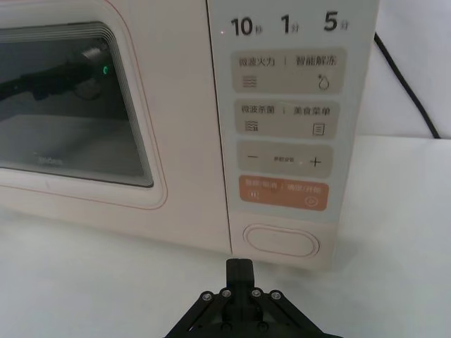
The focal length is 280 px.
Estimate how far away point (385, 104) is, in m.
0.42
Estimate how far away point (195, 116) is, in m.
0.18
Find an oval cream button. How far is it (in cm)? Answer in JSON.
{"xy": [280, 241], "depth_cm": 21.2}
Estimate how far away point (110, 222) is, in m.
0.27
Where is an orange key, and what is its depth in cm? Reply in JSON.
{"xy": [283, 193], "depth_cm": 18.8}
